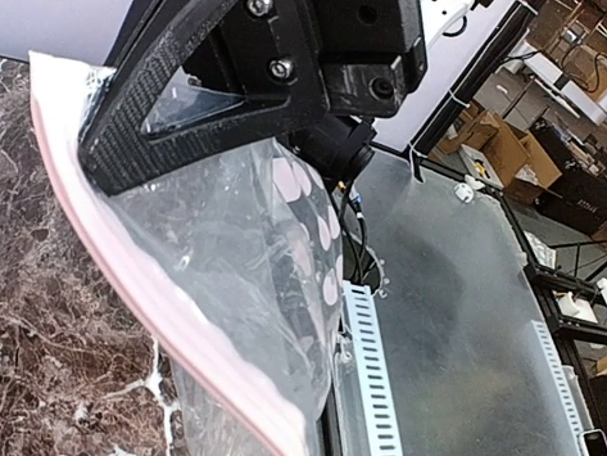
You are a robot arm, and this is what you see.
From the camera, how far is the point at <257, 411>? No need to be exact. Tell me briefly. Around 9 centimeters.
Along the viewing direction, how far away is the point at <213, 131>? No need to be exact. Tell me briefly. 12 centimeters or so.
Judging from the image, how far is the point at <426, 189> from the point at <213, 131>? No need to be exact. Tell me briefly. Best guess: 68 centimeters.
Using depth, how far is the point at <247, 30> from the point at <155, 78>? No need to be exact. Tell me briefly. Roughly 3 centimeters in a straight line.
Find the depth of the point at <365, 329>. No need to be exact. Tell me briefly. I'd say 47 centimeters.
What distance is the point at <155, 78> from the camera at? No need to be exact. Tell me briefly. Roughly 10 centimeters from the viewpoint.
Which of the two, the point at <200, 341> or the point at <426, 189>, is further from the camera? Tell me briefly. The point at <426, 189> sits farther back.
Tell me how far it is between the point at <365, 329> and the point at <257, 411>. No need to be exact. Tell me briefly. The distance is about 40 centimeters.
